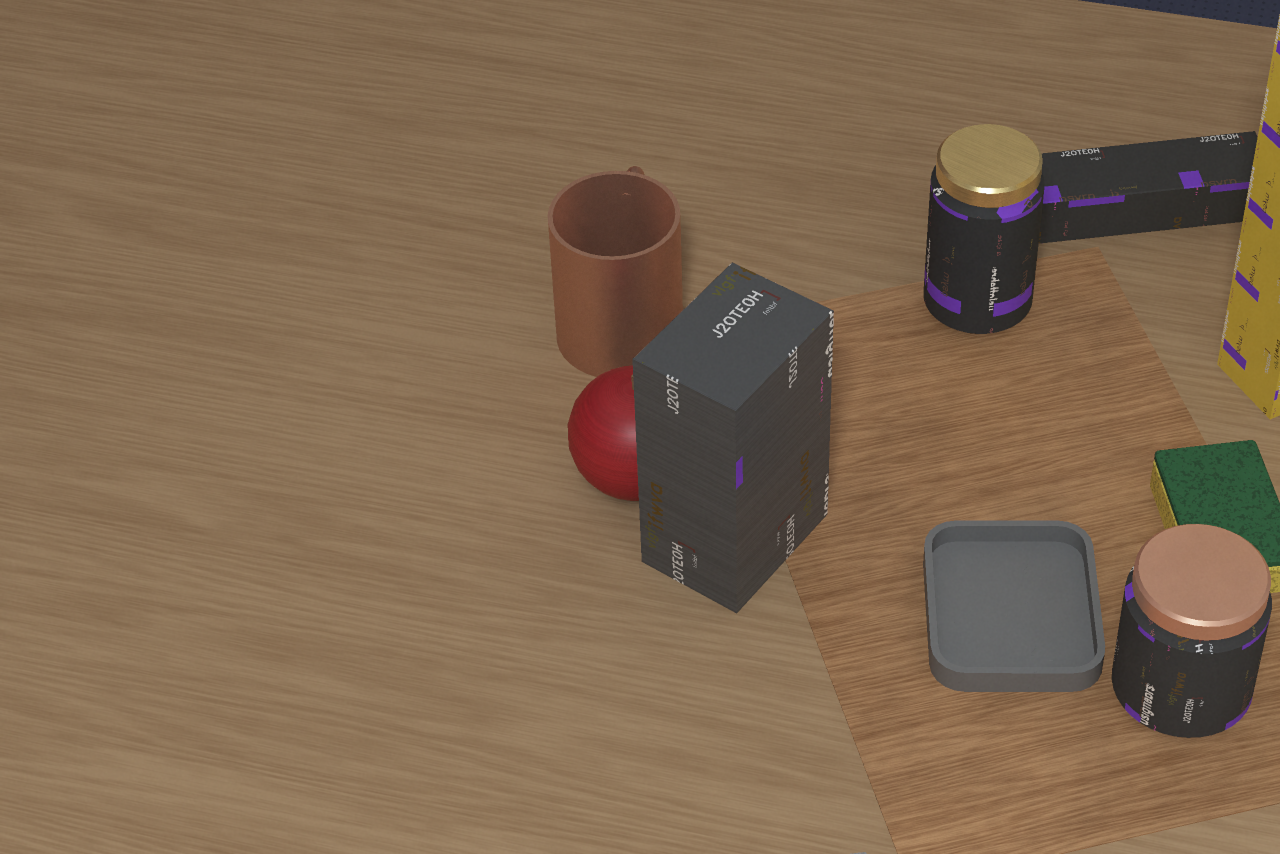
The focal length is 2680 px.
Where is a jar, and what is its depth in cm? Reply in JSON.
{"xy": [1192, 630], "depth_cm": 137.2}
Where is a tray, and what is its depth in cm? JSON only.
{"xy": [1012, 606], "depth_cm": 150.1}
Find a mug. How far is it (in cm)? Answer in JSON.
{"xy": [613, 288], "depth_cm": 158.3}
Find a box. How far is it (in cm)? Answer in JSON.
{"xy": [733, 435], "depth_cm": 140.2}
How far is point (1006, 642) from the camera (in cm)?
148.3
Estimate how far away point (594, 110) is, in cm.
181.6
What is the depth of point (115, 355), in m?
1.67
